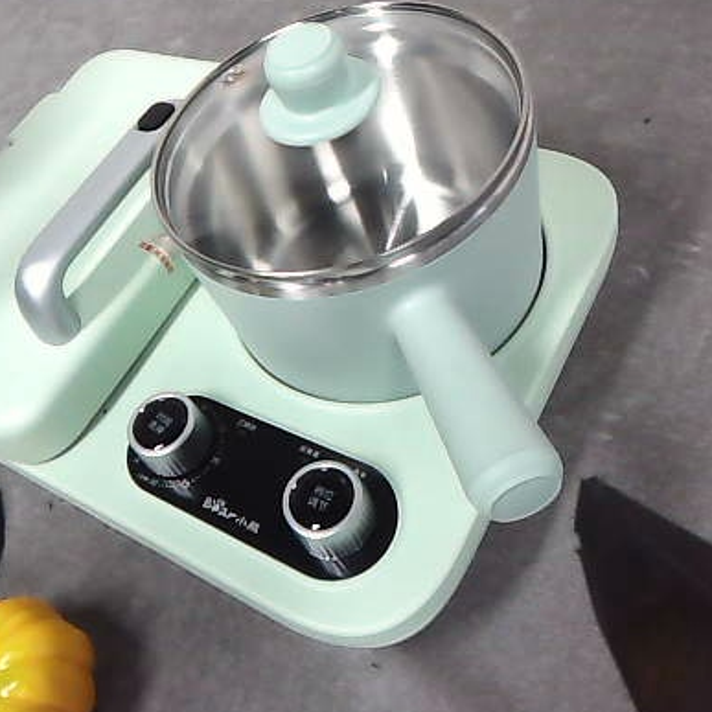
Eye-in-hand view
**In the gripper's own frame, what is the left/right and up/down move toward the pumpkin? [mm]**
107 left, 193 down

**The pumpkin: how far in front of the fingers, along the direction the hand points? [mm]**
153

